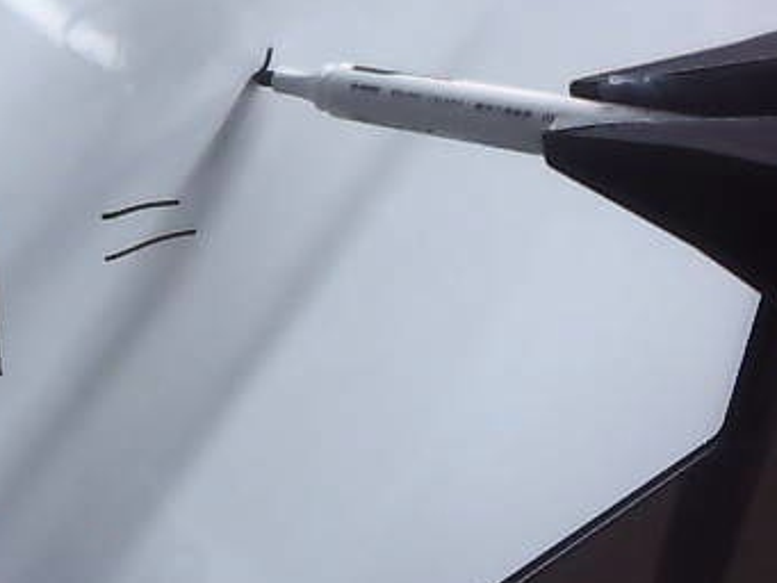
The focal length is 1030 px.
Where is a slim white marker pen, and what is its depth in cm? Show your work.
Location: (500, 117)
Edges: (461, 139), (471, 80)
Size in pixels = √((471 − 461)² + (139 − 80)²) = 60 px
Real size ≈ 1.5 cm
Distance from the camera = focal length × real size ÷ size in pixels = 1030 × 1.5 ÷ 60 = 25.8 cm
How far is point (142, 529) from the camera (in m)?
0.365
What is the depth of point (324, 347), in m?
0.378
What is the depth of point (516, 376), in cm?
46.7
